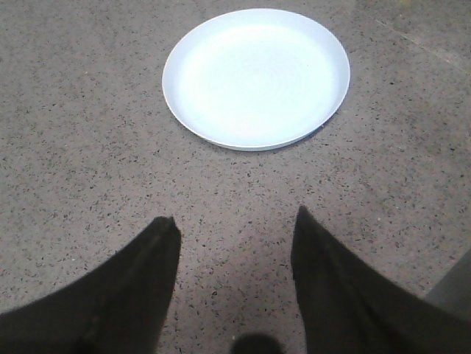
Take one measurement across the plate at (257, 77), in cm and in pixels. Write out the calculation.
Actual size ~ 18.2 cm
Edges: (162, 80), (349, 80)
Size in pixels = 349 - 162 = 187 px
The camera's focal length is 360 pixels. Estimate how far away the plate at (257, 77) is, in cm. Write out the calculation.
Distance = focal length * actual size / size in pixels = 360 * 18.2 / 187 = 35.0 cm
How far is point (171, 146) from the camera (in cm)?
34.3
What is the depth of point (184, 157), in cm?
33.4
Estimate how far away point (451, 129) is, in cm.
32.4
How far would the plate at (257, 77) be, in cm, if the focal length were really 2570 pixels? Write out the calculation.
Distance = focal length * actual size / size in pixels = 2570 * 18.2 / 187 = 250.1 cm
